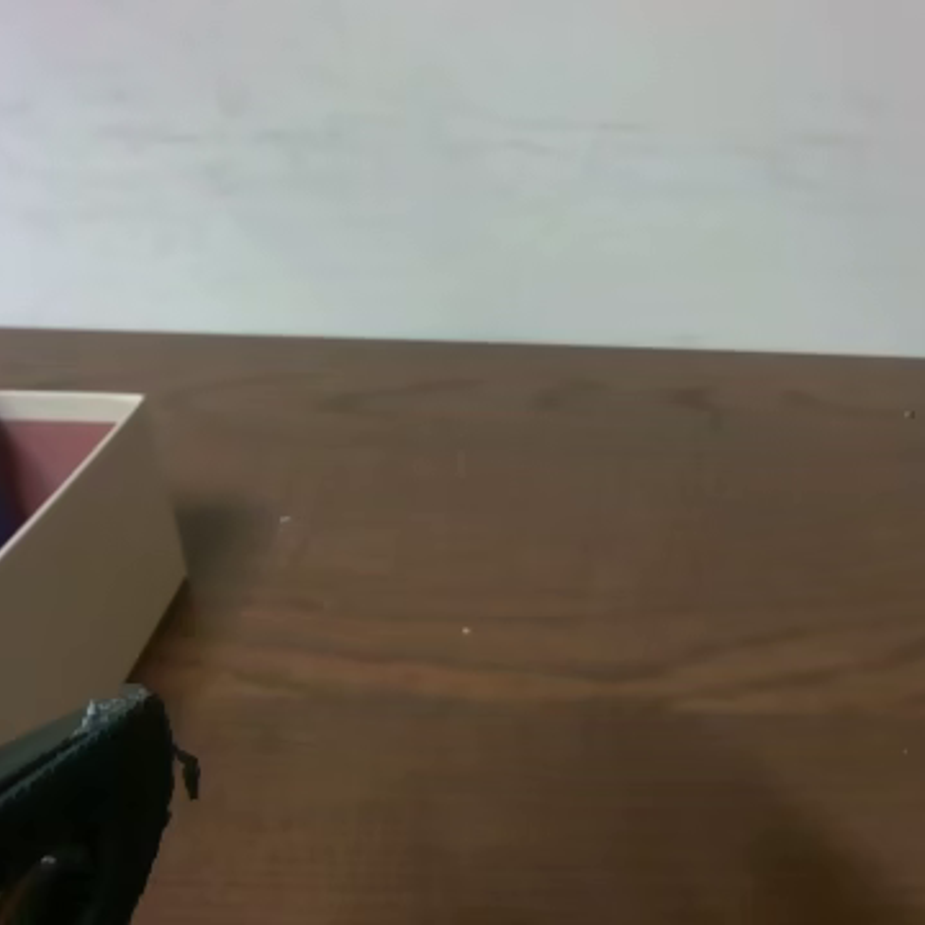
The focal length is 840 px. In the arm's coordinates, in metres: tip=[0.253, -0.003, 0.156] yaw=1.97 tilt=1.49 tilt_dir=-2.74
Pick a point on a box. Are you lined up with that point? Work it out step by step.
Box: at (32, 646)
Going straight down, the gripper lands: below the picture
Error right in the picture ~ -0.167 m
Error up in the picture ~ 0.128 m
Picture right, in the arm's axes = (cos(yaw), sin(yaw)) = (cos(1.97), sin(1.97)) = (-0.389, 0.921)
Picture up, in the arm's axes = (-sin(yaw), cos(yaw)) = (-0.921, -0.389)
Move = error right * picture right + error up * picture up = -0.167 * (-0.389, 0.921) + 0.128 * (-0.921, -0.389) = (-0.053, -0.204) m
Target = tip + move = (0.253, -0.003) + (-0.053, -0.204) = (0.200, -0.207) m
Distance to move = sqrt((-0.053)**2 + (-0.204)**2) = 0.211 m
Lined up (within 0.02 m)? 0.211 >= 0.02, so no
